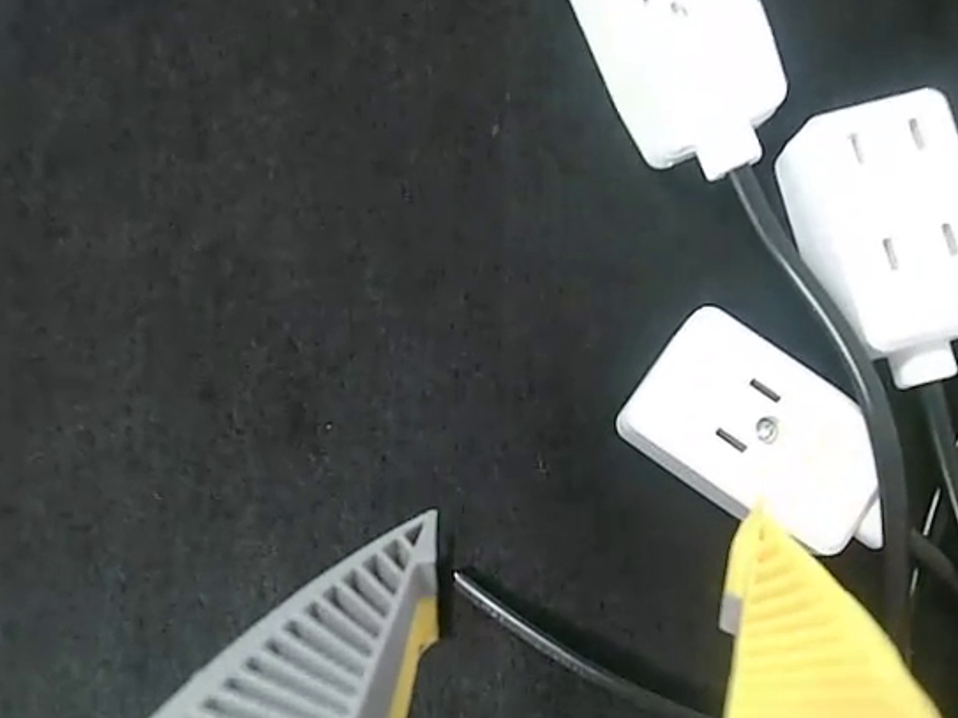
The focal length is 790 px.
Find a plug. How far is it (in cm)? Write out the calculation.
Position in the image: (890, 228)
Opposite edges: (853, 107), (935, 379)
Size in the image = √((935 − 853)² + (379 − 107)²) = 284 px
Real size ≈ 5.4 cm
Distance from the camera = focal length × real size ÷ size in the image = 790 × 5.4 ÷ 284 = 15.0 cm
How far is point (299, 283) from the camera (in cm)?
16.5
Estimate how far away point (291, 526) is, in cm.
16.4
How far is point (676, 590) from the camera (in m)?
0.165
